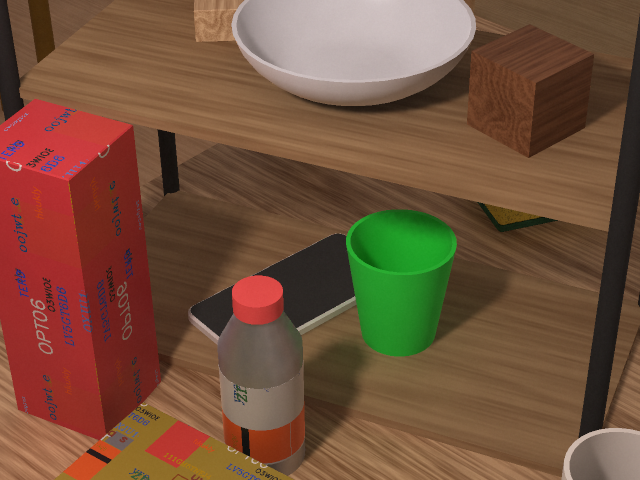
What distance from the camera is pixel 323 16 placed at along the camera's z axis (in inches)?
35.00

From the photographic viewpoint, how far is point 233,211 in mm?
1071

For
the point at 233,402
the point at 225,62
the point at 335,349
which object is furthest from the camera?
the point at 335,349

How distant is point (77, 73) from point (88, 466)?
9.80 inches

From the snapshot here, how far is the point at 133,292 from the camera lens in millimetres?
852

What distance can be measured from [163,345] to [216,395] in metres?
0.060

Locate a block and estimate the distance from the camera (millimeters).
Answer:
(529,89), 752 millimeters

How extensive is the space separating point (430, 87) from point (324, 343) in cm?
20.6

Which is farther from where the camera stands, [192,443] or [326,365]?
[326,365]

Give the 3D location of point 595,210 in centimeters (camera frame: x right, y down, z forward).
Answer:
(15.0, -1.6, 73.3)

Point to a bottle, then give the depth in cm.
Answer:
(262, 377), 79.4 cm

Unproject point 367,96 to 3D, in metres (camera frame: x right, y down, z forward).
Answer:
(0.028, -0.084, 0.784)

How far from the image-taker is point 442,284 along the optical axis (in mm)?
898

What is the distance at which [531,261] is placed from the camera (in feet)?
3.365

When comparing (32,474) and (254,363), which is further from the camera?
(32,474)

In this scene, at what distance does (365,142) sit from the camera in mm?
791

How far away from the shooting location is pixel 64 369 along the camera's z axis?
85.1 cm

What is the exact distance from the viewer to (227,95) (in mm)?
836

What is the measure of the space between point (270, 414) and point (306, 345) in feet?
0.437
